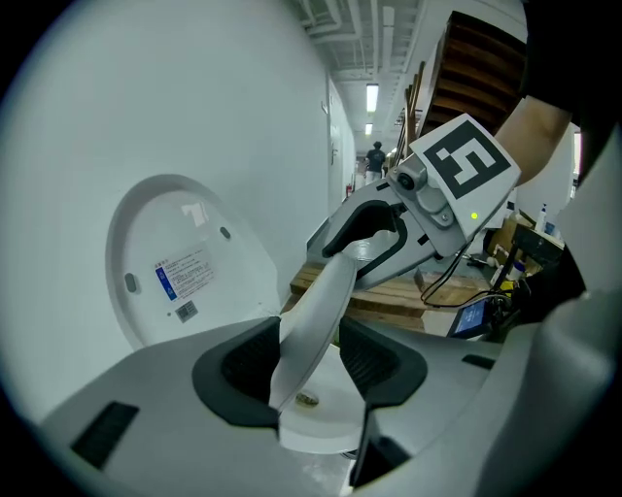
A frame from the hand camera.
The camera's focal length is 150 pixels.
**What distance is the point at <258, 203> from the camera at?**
662 mm

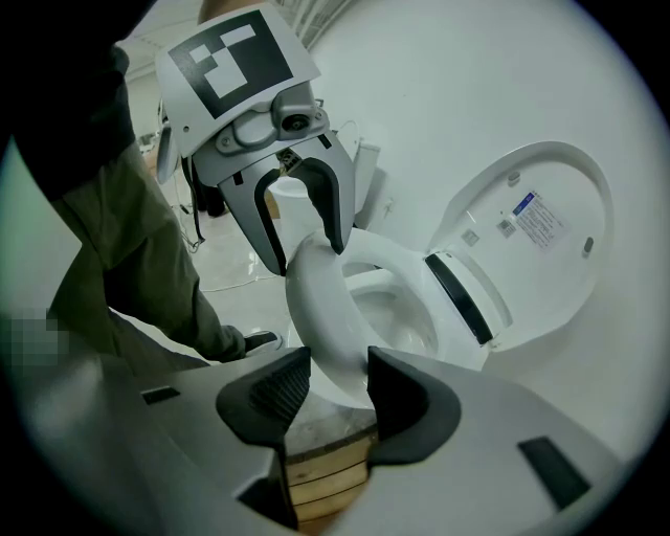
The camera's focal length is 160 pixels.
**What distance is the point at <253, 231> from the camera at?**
116 mm

